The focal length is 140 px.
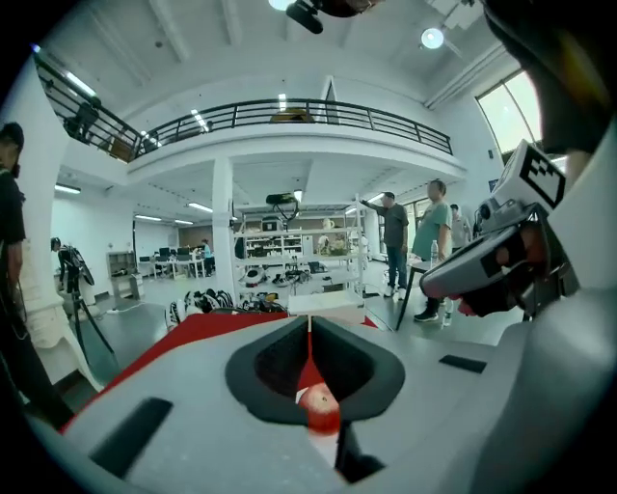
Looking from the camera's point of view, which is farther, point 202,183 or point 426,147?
point 202,183

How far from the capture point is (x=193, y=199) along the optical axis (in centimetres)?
396.3

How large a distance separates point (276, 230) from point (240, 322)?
187.3 cm

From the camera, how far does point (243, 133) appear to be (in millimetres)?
1805

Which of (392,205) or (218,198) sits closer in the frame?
(218,198)

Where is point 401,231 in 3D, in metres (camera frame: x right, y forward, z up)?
(1.510, 2.127, 0.221)

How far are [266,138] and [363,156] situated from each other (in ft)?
5.290

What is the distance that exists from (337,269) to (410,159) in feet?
8.611

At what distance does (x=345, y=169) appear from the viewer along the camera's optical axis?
10.281ft

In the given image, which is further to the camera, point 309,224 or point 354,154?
point 309,224

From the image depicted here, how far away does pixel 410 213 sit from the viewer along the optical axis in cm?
519.2

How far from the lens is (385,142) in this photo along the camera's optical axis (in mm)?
2061

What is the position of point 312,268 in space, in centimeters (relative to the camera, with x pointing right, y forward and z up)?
(9.3, 319.5, -53.6)

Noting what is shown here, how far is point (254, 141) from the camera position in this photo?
1.917m

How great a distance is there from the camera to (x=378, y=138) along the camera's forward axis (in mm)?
2031

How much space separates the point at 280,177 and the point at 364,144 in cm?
213.1

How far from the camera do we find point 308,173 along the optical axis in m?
3.299

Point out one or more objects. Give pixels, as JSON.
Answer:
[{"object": "apple", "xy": [317, 397]}]
